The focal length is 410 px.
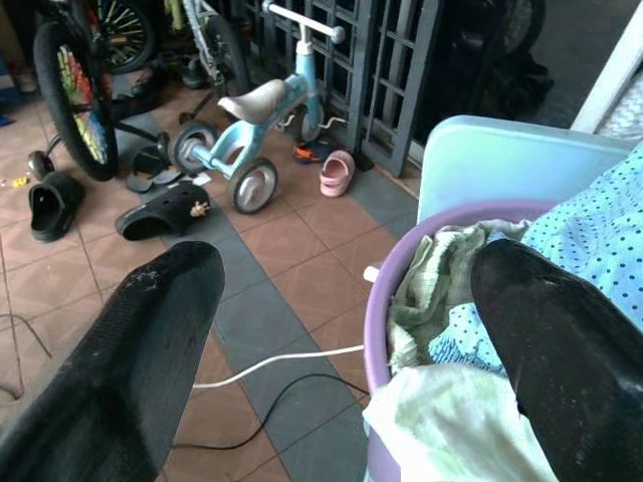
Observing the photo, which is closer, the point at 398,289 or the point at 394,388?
the point at 394,388

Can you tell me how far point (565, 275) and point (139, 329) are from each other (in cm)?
7.5

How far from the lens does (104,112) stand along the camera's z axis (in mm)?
1199

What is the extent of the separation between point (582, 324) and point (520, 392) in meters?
0.025

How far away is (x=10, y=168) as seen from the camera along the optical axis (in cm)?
131.6

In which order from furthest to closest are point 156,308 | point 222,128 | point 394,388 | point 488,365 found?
point 222,128 > point 488,365 > point 394,388 > point 156,308

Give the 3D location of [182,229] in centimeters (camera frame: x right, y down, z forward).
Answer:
(-39.5, -3.7, 113.3)

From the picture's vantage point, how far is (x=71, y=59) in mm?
1143

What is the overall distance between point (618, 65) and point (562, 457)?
102.7 centimetres

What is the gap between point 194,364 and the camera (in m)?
0.087

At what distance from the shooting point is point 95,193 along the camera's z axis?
1.250 m

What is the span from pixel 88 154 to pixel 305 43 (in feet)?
2.281

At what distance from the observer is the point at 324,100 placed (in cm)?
140.5

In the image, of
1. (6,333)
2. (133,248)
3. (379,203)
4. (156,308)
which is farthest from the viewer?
(379,203)

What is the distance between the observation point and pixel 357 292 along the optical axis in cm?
104.3

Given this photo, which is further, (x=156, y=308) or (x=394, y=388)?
(x=394, y=388)

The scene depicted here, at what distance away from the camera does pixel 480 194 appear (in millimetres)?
430

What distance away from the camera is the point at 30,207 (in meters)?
1.132

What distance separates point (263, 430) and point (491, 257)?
0.840m

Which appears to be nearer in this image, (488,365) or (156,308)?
(156,308)

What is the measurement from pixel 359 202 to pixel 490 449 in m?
1.069

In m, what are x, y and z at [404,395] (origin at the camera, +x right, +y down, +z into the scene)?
(0.044, 0.083, 0.220)

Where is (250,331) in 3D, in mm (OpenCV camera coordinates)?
(-173, 213, 968)
